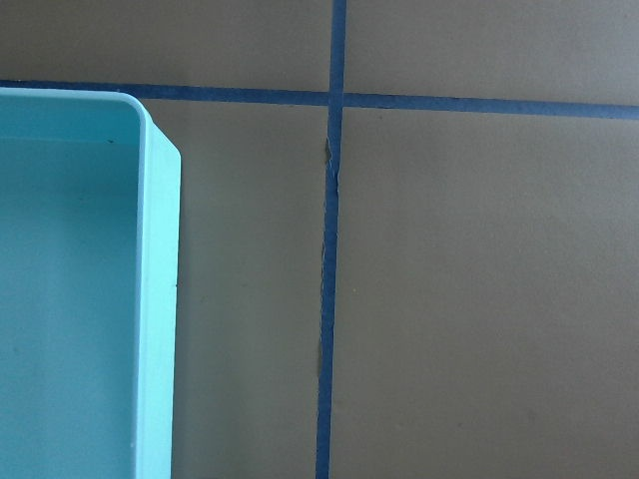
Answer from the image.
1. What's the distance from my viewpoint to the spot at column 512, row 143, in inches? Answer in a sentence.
The spot at column 512, row 143 lies at roughly 13.7 in from the camera.
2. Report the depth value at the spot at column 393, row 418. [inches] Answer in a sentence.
Along the camera's viewing axis, the spot at column 393, row 418 is 13.9 in out.
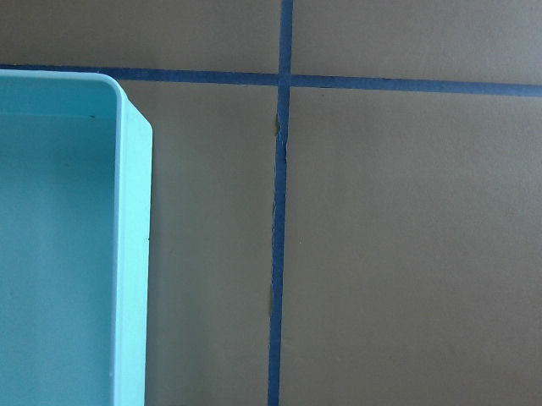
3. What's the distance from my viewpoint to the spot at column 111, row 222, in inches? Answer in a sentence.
The spot at column 111, row 222 lies at roughly 13.3 in from the camera.
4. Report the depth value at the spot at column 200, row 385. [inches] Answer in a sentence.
Along the camera's viewing axis, the spot at column 200, row 385 is 13.7 in out.
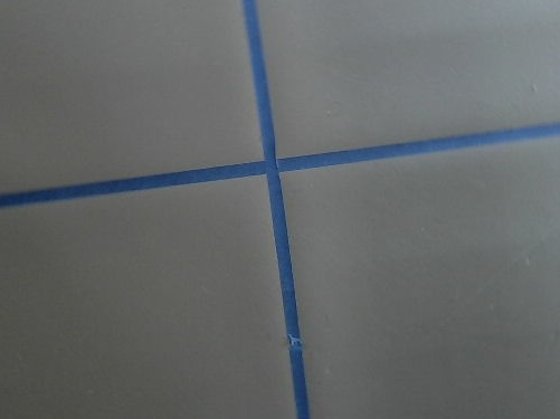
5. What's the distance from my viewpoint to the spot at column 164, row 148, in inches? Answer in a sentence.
The spot at column 164, row 148 lies at roughly 15.0 in from the camera.
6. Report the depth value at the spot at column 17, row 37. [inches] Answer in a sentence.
Along the camera's viewing axis, the spot at column 17, row 37 is 14.5 in out.
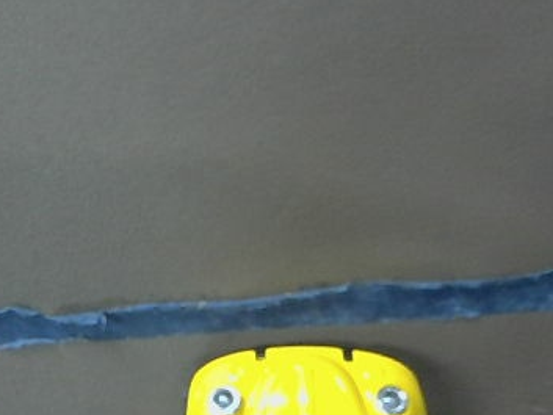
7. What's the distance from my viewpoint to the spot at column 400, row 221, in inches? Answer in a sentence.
The spot at column 400, row 221 lies at roughly 5.8 in from the camera.
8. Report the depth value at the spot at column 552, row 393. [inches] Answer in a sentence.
Along the camera's viewing axis, the spot at column 552, row 393 is 6.4 in out.
